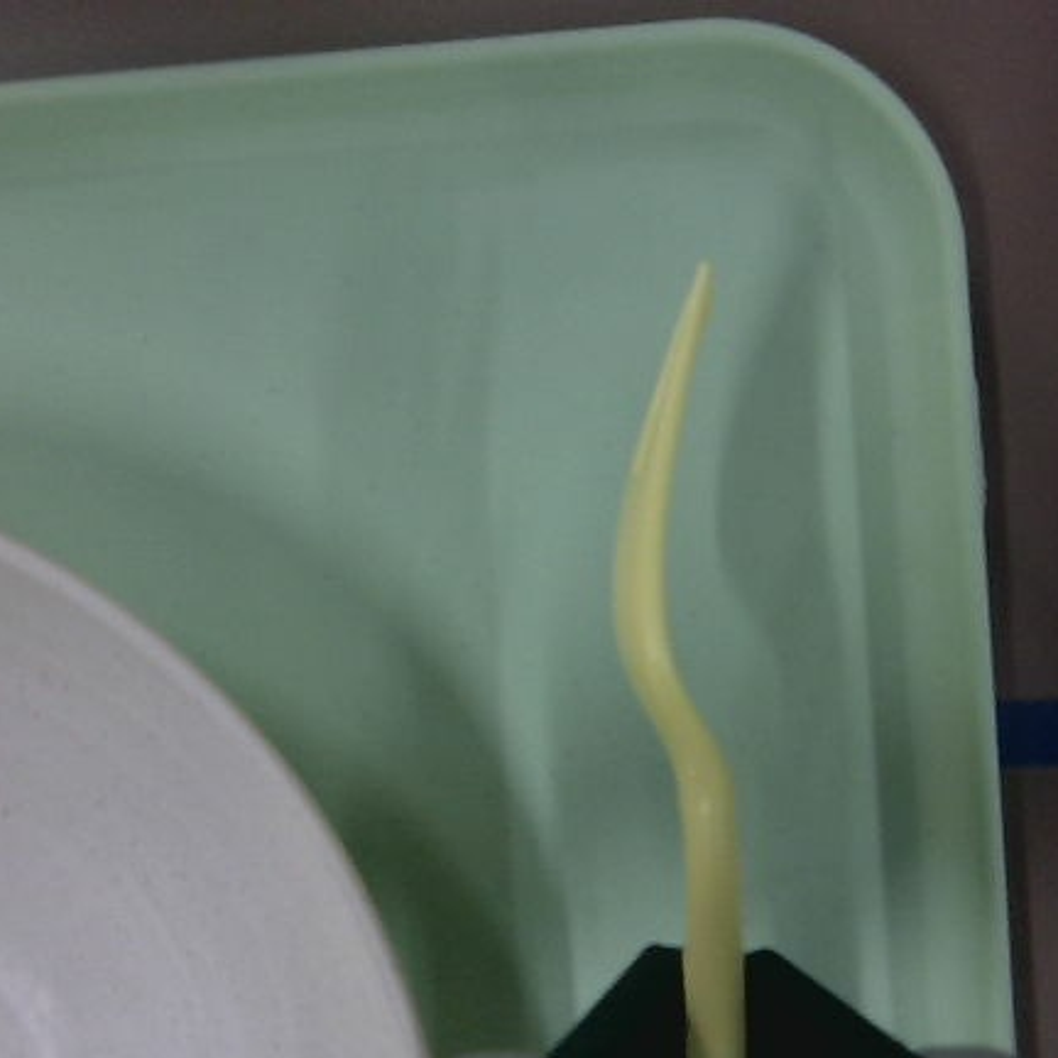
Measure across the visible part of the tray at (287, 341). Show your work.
Actual span ≈ 15.0 cm
Edges: (383, 52), (440, 1055)
Span in pixels = √((440 − 383)² + (1055 − 52)²) = 1005 px
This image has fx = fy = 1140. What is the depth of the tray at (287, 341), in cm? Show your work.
Depth = focal length × actual span ÷ span in pixels = 1140 × 15.0 ÷ 1005 = 17.0 cm
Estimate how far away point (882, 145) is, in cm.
16.3
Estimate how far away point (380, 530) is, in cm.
17.2
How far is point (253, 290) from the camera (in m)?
0.172
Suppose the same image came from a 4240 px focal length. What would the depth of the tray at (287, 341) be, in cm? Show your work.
Depth = focal length × actual span ÷ span in pixels = 4240 × 15.0 ÷ 1005 = 63.3 cm
